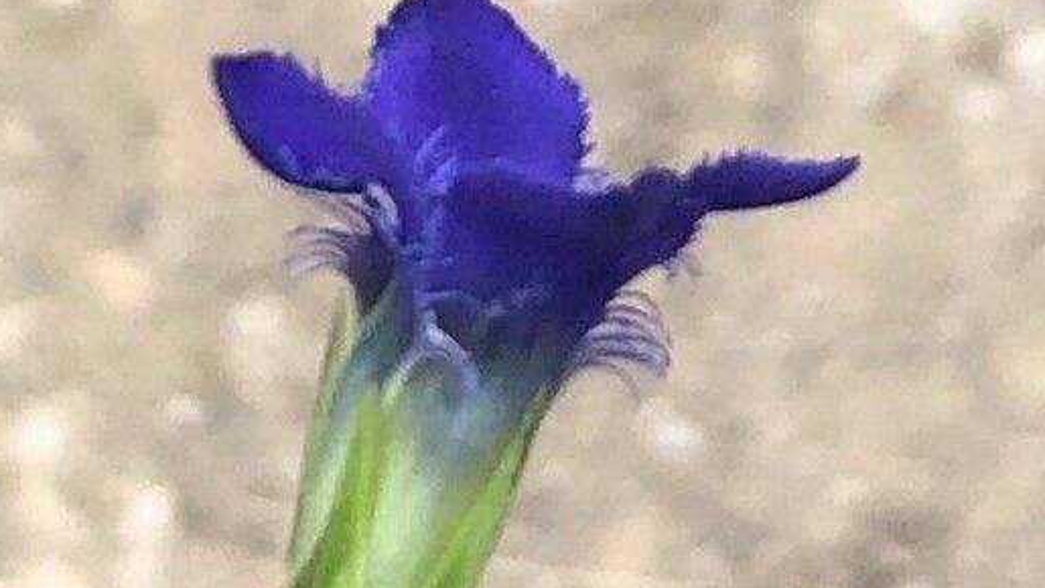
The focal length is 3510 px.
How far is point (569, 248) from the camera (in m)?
0.175
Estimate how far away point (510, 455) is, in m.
0.178
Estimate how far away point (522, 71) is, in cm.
17.7
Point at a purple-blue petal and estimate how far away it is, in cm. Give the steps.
Location: (556, 238)
Endpoints: (437, 248), (697, 224)
Span in pixels = √((697 − 437)² + (248 − 224)²) = 261 px
Real span ≈ 1.3 cm
Distance from the camera = focal length × real span ÷ span in pixels = 3510 × 1.3 ÷ 261 = 17.5 cm
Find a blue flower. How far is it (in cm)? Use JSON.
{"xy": [441, 347], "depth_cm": 17.6}
